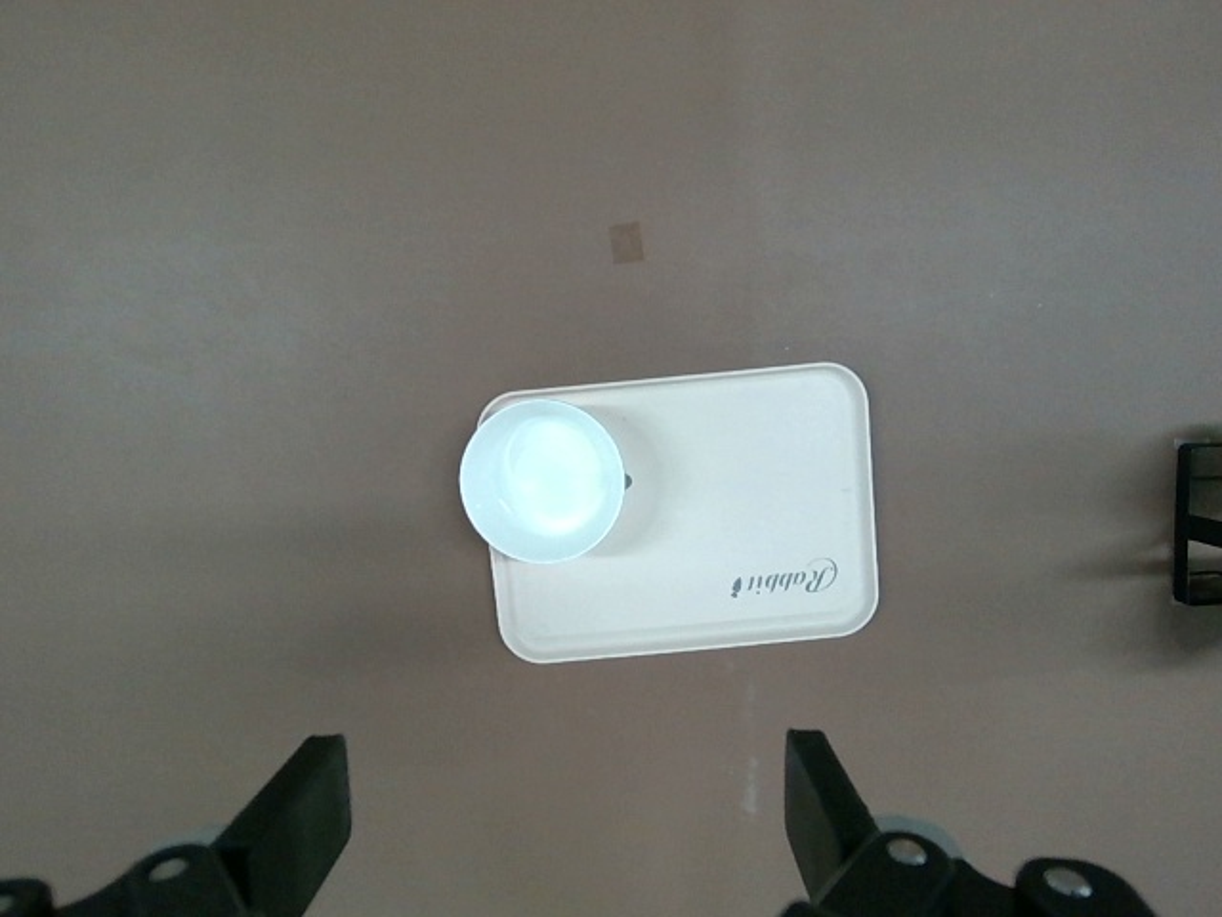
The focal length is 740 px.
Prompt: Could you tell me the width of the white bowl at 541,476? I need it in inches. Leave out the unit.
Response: 4.7

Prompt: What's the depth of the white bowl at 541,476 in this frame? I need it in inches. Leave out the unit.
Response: 22.5

